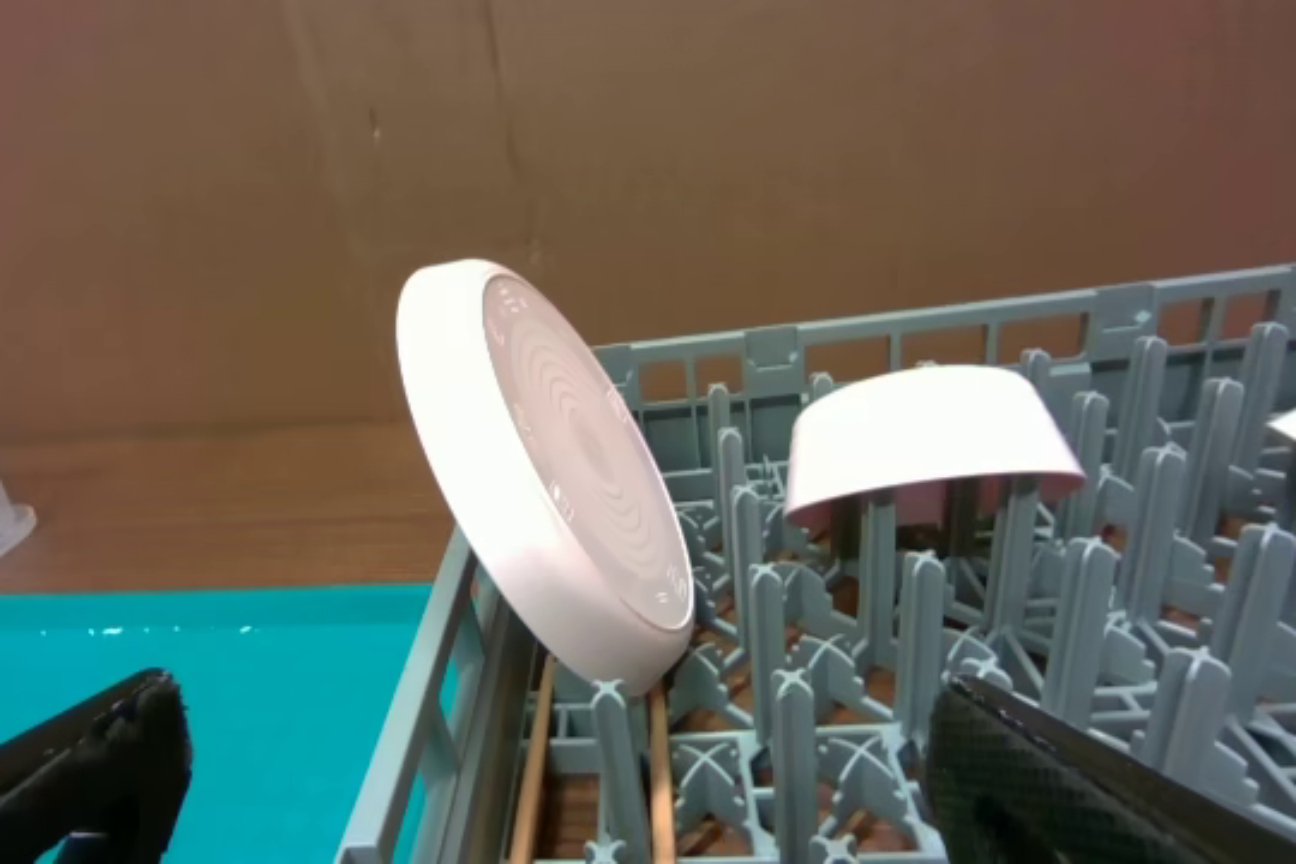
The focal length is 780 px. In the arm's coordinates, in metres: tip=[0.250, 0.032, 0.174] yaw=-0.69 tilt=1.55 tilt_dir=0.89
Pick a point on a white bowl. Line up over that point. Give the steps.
White bowl: pixel (548, 478)
Going straight down, the gripper lands: below the picture
Gap right in the picture ≈ -0.010 m
Gap up in the picture ≈ 0.142 m
Picture right, in the arm's axes = (cos(yaw), sin(yaw)) = (cos(-0.69), sin(-0.69)) = (0.771, -0.637)
Picture up, in the arm's axes = (-sin(yaw), cos(yaw)) = (0.637, 0.771)
Move = gap right × picture right + gap up × picture up = -0.010 × (0.771, -0.637) + 0.142 × (0.637, 0.771) = (0.083, 0.116) m
New position = tip + move = (0.250, 0.032) + (0.083, 0.116) = (0.333, 0.148) m
Distance to move = √(0.083² + 0.116²) = 0.143 m
Lined up already (within 0.02 m)? 0.143 ≥ 0.02, so no
